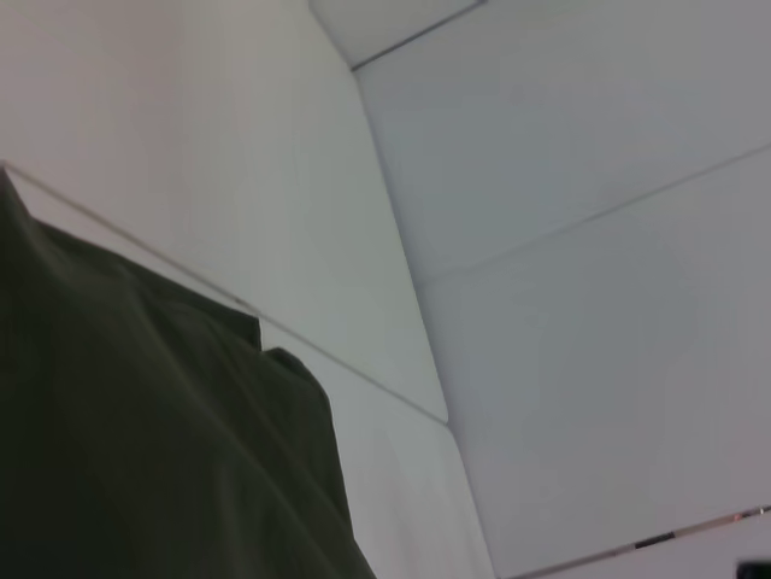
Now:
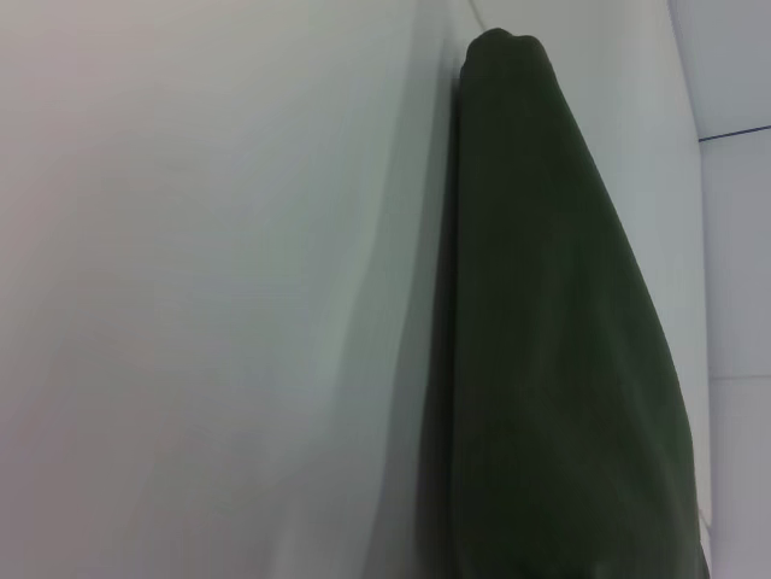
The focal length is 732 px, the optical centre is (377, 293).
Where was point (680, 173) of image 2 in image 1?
[329, 120]
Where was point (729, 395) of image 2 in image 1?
[434, 299]
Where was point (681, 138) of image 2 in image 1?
[322, 85]
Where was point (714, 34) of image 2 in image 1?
out of view
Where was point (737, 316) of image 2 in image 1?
[424, 228]
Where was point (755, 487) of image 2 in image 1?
[473, 372]
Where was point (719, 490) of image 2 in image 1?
[447, 384]
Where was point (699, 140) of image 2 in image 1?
[353, 72]
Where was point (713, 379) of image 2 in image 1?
[420, 290]
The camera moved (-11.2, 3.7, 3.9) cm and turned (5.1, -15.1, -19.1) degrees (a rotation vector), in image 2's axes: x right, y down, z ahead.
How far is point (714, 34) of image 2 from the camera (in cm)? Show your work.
Same point in image 1: out of view, so can't triangulate
Estimated depth ≈ 93.2 cm
